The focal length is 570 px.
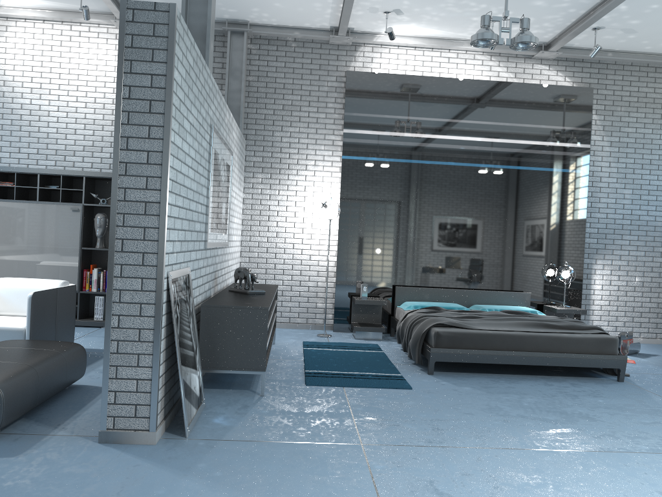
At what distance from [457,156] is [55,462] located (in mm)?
6195

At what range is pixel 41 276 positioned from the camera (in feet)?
23.0

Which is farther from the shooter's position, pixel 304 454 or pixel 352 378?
pixel 352 378

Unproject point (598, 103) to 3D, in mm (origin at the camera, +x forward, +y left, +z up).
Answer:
(8012, -3736, 2028)

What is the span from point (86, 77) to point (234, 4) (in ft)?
7.54

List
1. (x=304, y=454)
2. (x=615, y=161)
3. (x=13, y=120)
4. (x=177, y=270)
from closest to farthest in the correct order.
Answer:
(x=304, y=454), (x=177, y=270), (x=13, y=120), (x=615, y=161)

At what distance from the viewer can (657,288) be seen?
8.10 m

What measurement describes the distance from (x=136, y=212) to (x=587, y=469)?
2.93 meters

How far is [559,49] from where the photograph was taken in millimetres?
7757

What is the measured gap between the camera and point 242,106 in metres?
7.43

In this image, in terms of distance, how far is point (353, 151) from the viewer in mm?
7667

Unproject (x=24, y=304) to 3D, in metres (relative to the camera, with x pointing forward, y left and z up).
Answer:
(5.32, 2.85, -0.52)

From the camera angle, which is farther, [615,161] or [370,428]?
[615,161]

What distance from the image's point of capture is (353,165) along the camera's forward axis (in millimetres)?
7672

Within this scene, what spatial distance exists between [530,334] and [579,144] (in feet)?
11.8

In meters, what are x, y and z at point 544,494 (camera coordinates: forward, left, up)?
(2.85, -1.06, -1.22)

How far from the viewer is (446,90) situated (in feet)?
25.4

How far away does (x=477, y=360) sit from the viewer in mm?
5403

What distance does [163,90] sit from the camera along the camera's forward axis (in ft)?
10.6

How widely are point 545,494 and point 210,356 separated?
2.51 meters

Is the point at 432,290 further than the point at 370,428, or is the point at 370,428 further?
the point at 432,290

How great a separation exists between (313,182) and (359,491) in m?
5.44

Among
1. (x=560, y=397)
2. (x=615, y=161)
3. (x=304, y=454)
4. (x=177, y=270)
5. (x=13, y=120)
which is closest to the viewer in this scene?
(x=304, y=454)
